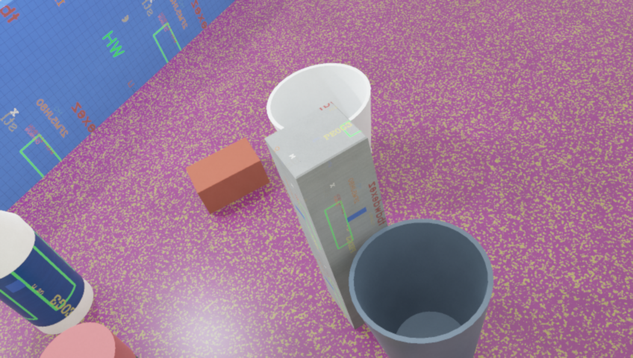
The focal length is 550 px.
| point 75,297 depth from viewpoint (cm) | 48 |
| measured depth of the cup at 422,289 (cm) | 40 |
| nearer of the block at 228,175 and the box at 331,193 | box |
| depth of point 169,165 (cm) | 60 |
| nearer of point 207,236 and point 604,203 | point 604,203 |
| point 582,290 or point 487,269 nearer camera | point 487,269 |
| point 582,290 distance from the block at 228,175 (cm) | 31 |
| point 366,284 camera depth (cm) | 36 |
